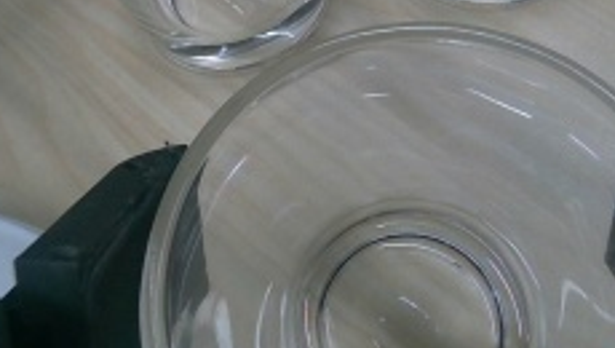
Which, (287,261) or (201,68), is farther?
(201,68)

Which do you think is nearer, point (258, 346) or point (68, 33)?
point (258, 346)

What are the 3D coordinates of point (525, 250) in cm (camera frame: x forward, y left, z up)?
(15.4, -5.9, -2.1)

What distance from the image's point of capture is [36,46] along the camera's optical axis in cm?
20.0

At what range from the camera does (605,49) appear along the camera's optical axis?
17.1 cm

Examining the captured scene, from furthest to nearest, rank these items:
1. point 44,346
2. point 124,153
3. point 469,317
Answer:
point 124,153, point 469,317, point 44,346

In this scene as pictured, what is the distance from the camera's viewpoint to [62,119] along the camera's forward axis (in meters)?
0.19

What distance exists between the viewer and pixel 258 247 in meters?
0.17

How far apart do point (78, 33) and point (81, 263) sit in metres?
0.15

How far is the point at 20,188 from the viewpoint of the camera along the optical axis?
182 millimetres

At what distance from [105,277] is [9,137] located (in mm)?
139

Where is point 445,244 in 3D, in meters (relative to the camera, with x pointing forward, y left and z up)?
(0.161, -0.039, -0.020)

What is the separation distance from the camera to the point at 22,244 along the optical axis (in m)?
0.15

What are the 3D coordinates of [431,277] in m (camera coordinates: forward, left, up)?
(0.157, -0.034, -0.028)

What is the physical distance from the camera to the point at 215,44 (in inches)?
6.75

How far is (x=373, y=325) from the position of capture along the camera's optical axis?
151 mm

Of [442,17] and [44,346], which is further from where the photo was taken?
[442,17]

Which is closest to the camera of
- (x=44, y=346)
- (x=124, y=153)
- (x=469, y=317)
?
(x=44, y=346)

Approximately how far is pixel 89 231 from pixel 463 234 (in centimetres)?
11.2

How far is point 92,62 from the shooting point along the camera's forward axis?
0.638 feet

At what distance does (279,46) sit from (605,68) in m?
0.10

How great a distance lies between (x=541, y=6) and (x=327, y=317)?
0.386ft
